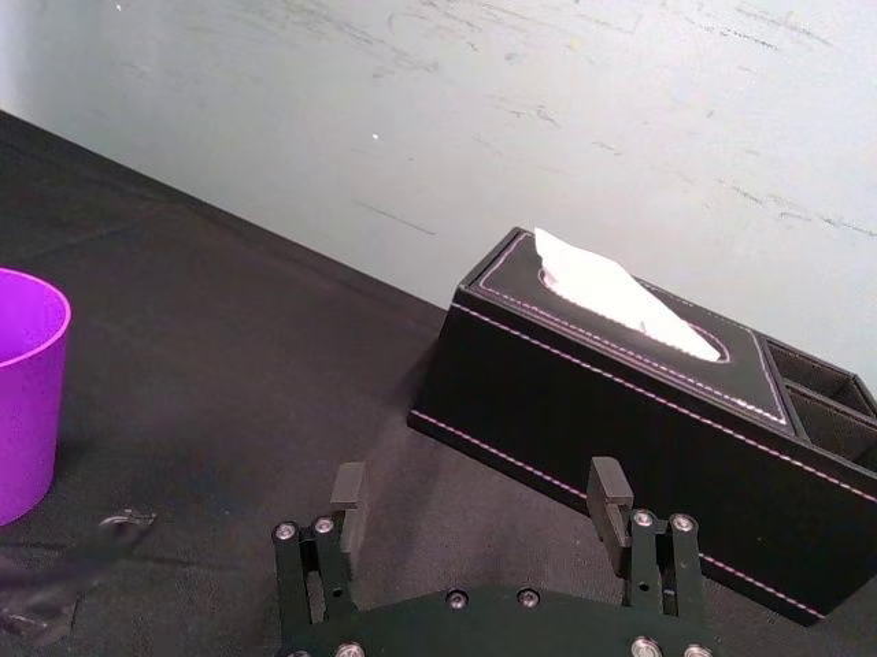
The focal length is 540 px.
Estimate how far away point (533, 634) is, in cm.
11.4
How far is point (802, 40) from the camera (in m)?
0.497
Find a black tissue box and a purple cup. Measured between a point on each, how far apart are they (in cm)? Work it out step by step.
Black tissue box: at (754, 444), depth ≈ 24.5 cm
Purple cup: at (34, 311), depth ≈ 19.9 cm
Difference across the image ≈ 30.0 cm
Depth difference = 24.5 − 19.9 = 4.6 cm
Straight-line distance = √(difference across the image² + depth difference²) = √(30.0² + 4.6²) = 30.4 cm
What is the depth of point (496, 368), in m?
0.276
